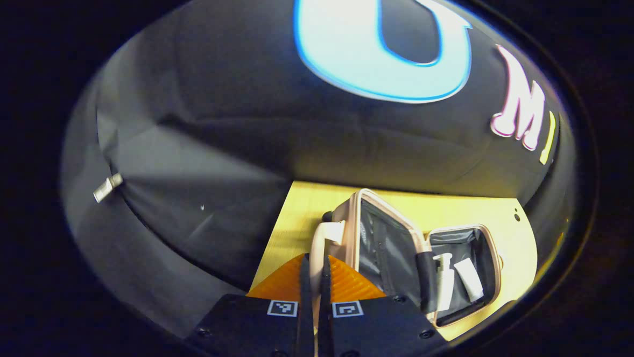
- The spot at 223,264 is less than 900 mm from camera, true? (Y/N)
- Y
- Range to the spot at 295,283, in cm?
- approximately 8.2 cm
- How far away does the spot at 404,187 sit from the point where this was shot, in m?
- approximately 0.467 m
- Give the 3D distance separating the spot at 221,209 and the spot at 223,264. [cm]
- approximately 18.9 cm
